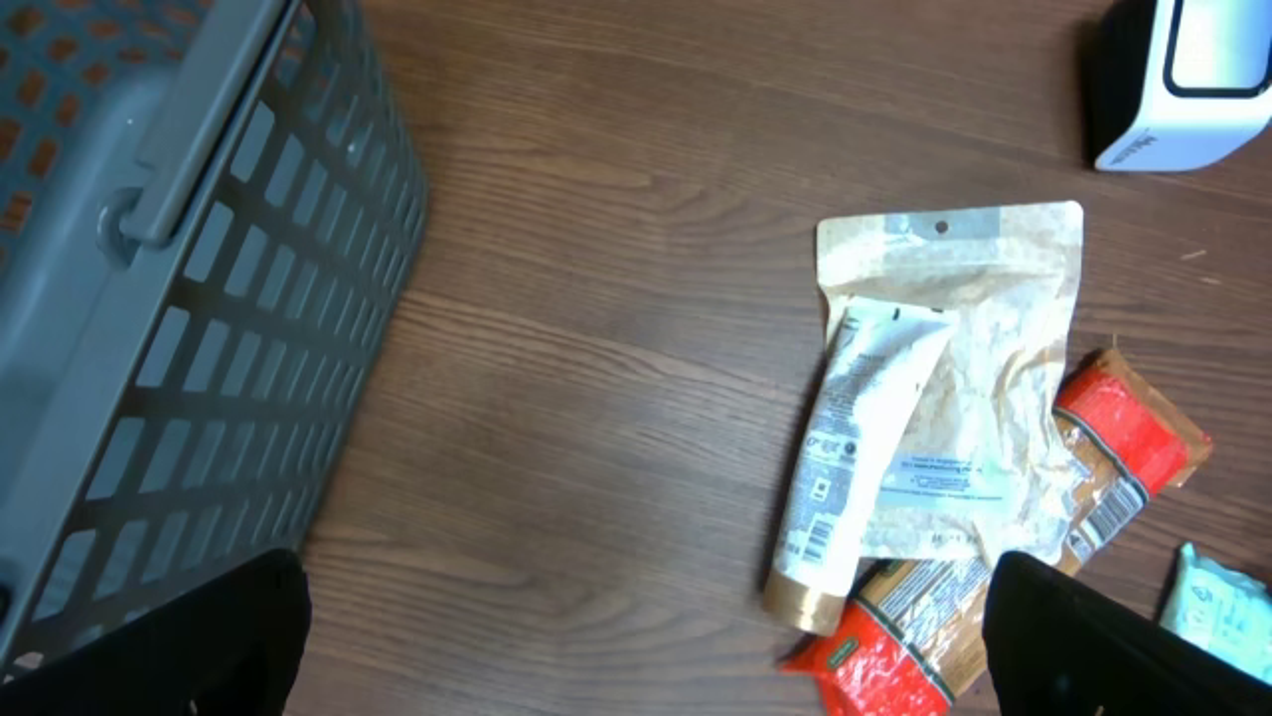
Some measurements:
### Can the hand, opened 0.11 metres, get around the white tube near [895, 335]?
Yes.

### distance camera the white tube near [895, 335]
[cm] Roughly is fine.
Roughly 41 centimetres.

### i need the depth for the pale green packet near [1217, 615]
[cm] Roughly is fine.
Somewhere near 42 centimetres.

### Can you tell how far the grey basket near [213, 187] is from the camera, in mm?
186 millimetres.

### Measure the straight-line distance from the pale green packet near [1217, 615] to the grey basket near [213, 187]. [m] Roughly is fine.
0.60 metres or so.

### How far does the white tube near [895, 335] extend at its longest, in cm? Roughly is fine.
I'd say 21 centimetres.

